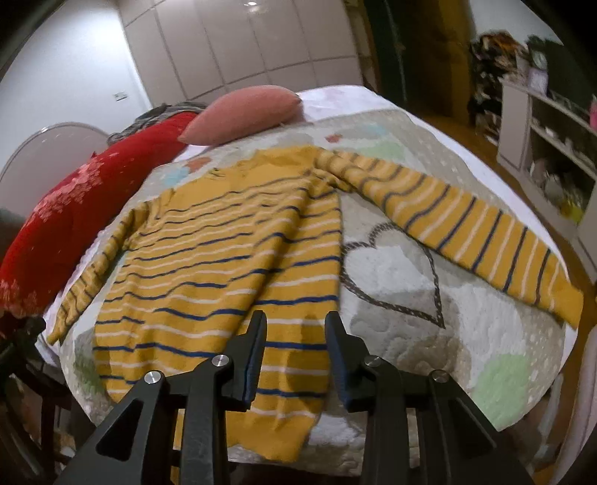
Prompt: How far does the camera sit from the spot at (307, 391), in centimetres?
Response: Depth: 15.7 cm.

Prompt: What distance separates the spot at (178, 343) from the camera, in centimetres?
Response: It's roughly 18.9 cm from the lens.

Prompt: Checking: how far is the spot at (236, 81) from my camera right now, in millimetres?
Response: 1675 mm, roughly.

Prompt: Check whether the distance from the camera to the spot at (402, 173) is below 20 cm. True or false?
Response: false

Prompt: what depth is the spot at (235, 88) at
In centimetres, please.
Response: I'd say 173.2 cm.

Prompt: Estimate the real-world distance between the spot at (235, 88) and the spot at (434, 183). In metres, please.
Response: I get 2.245 m.

